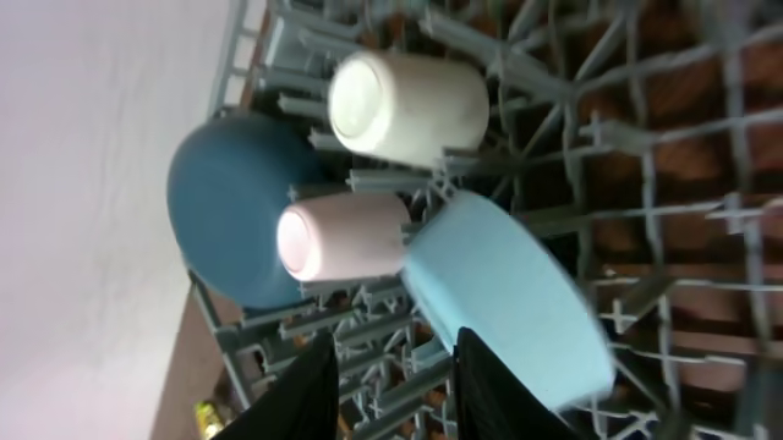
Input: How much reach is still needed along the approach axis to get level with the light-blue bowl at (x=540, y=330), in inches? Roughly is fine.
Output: 2 inches
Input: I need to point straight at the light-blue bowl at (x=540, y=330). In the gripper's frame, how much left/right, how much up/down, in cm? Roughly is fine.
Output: 6 centimeters to the right, 3 centimeters down
